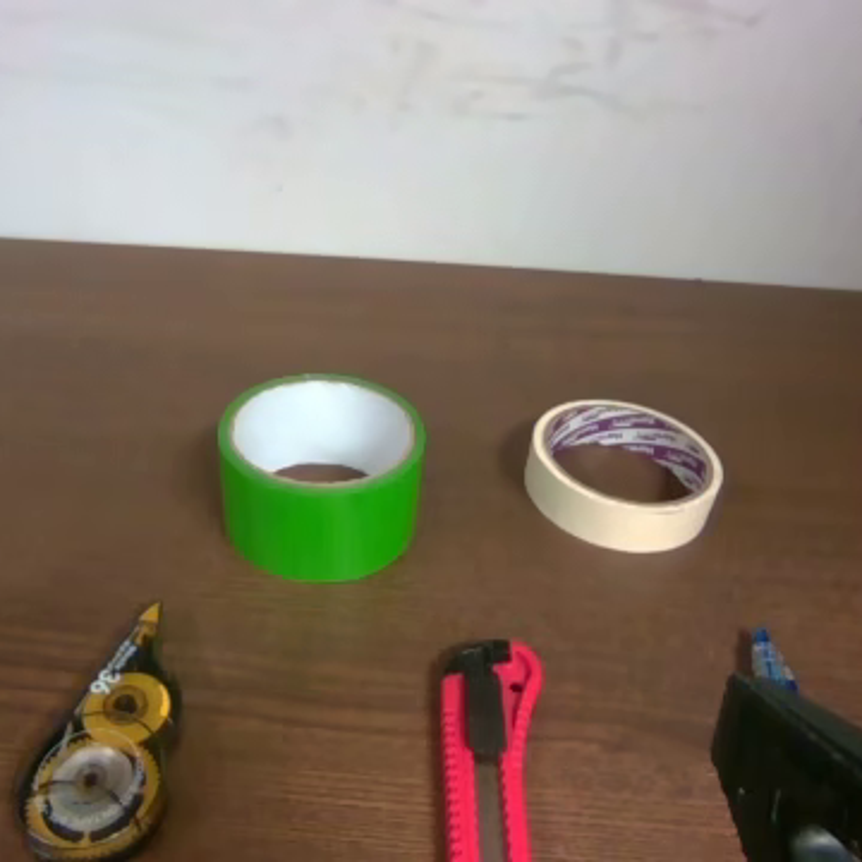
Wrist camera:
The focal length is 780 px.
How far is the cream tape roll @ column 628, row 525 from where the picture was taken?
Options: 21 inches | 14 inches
14 inches
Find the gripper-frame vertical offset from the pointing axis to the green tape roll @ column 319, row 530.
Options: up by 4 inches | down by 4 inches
down by 4 inches
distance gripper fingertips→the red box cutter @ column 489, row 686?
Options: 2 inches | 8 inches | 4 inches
8 inches
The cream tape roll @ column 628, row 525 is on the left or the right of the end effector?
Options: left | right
right
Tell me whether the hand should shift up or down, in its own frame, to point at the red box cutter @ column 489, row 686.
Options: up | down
down
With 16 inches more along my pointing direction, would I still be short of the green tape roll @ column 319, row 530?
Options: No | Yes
No
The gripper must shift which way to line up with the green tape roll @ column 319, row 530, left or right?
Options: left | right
left
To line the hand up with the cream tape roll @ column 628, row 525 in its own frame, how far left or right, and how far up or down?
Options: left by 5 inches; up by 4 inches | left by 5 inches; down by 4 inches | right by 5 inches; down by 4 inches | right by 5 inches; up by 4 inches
right by 5 inches; down by 4 inches
